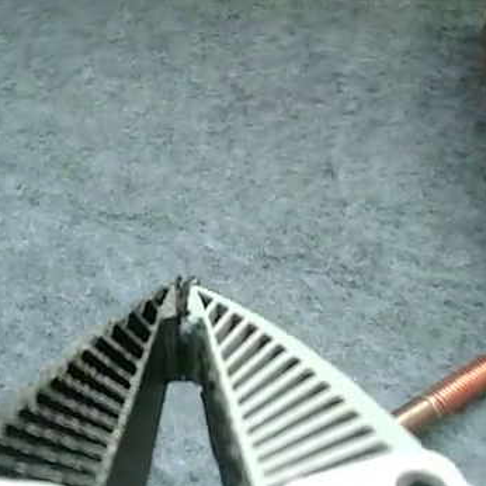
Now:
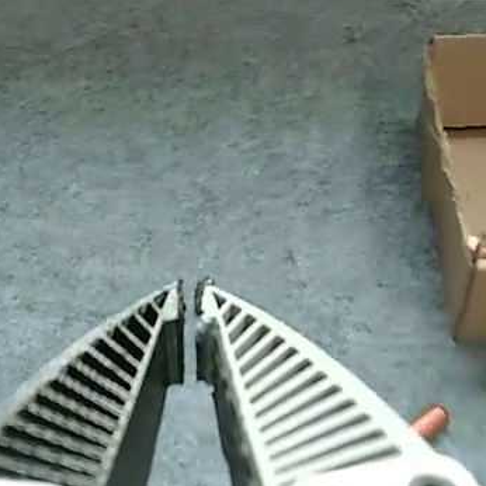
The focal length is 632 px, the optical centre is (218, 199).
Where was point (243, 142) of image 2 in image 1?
[282, 38]
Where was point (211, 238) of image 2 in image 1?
[241, 141]
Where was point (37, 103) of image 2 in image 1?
out of view
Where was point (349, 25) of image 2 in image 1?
out of view
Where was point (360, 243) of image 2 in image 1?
[411, 161]
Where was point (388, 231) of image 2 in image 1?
[444, 150]
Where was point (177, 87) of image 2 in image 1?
out of view
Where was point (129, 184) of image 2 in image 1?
[151, 74]
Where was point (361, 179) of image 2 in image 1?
[416, 89]
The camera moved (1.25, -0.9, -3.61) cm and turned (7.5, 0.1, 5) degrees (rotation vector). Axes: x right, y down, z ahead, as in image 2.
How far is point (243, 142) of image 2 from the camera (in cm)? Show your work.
Match in image 1: (282, 38)
Lens distortion: small
With the camera's turn undone = (282, 38) rotated by (-7.5, -0.1, -5) degrees = (269, 119)
Disparity in x = 269 - 243 = 26 px
Pixels from centre = 269 - 218 = 51 px
Depth = (focal length * move right - pixels from centre * move ahead) / disparity = (632 * 1.25 - 51 * (-3.61)) / 26 = (790 - (-184.11)) / 26 = 974.11 / 26 = 37.5 cm
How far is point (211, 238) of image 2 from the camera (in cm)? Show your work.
Match in image 1: (241, 141)
Lens distortion: small
With the camera's turn undone = (241, 141) rotated by (-7.5, -0.1, -5) degrees = (238, 222)
Disparity in x = 238 - 211 = 27 px
Pixels from centre = 238 - 218 = 20 px
Depth = (focal length * move right - pixels from centre * move ahead) / disparity = (632 * 1.25 - 20 * (-3.61)) / 27 = (790 - (-72.2)) / 27 = 862.2 / 27 = 31.9 cm
